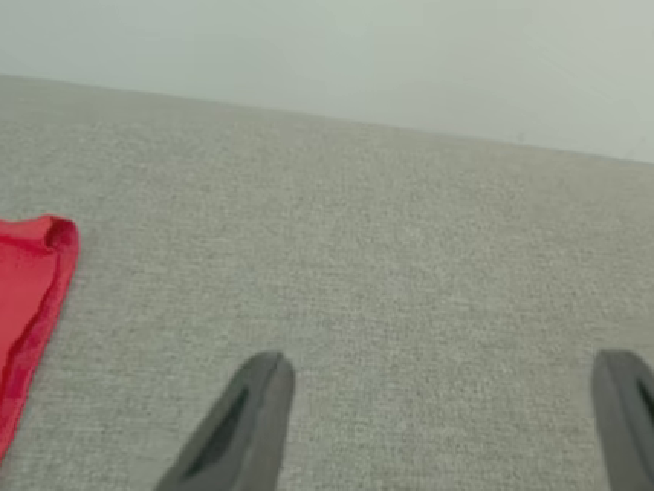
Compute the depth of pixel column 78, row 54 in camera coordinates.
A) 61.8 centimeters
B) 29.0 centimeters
A) 61.8 centimeters
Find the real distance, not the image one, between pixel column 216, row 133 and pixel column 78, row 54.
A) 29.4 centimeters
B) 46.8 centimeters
A) 29.4 centimeters
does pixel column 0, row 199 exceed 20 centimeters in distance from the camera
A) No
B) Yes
B) Yes
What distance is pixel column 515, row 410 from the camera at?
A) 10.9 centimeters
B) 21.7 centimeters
B) 21.7 centimeters
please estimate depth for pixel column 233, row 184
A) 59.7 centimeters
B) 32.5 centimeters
B) 32.5 centimeters
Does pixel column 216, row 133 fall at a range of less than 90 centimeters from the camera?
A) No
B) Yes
B) Yes
